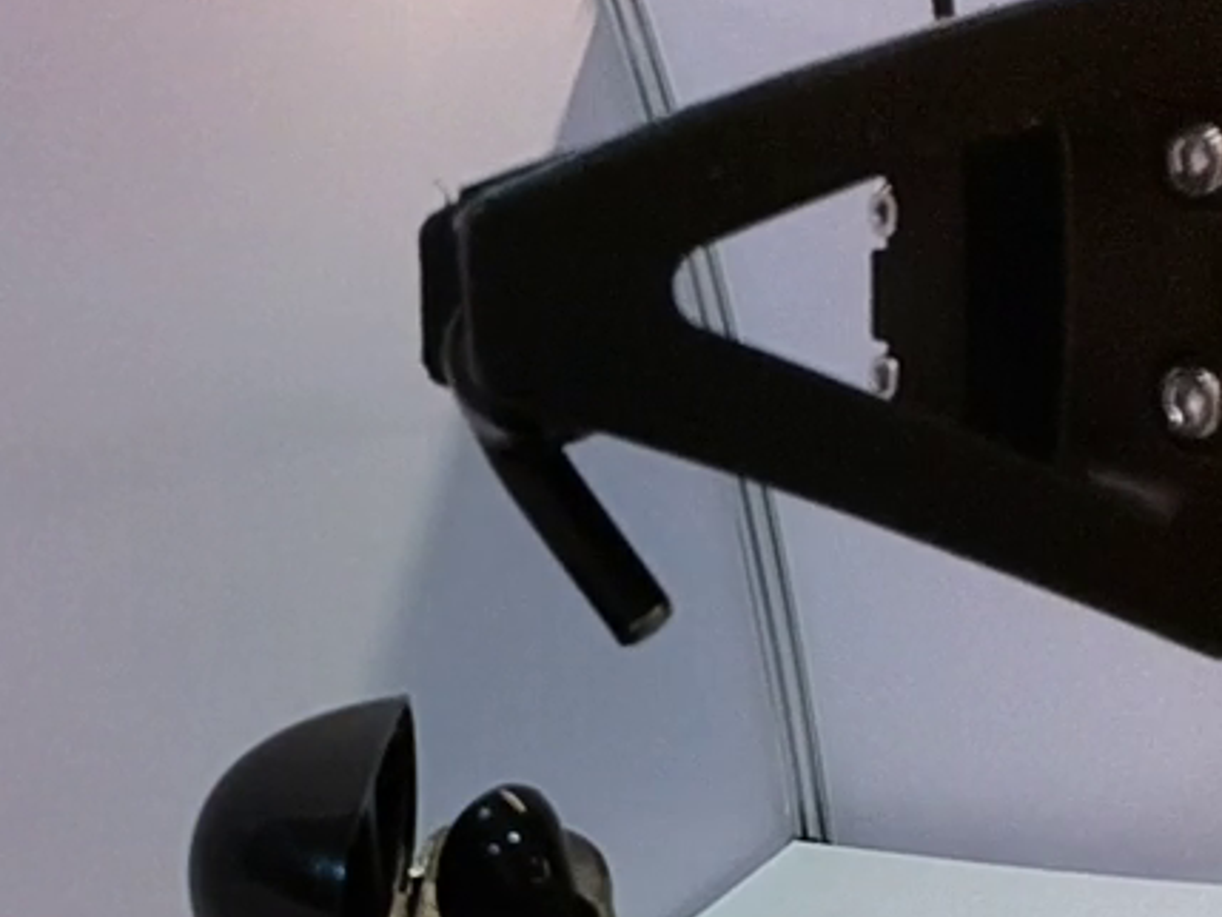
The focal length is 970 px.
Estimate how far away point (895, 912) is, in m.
0.754
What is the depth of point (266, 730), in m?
0.611
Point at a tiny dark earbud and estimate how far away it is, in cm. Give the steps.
Location: (505, 867)
Edges: (436, 873), (566, 854)
Size in the image = √((566 − 436)² + (873 − 854)²) = 131 px
True size ≈ 1.2 cm
Depth = focal length × true size ÷ size in the image = 970 × 1.2 ÷ 131 = 8.9 cm
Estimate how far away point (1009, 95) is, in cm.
6.1
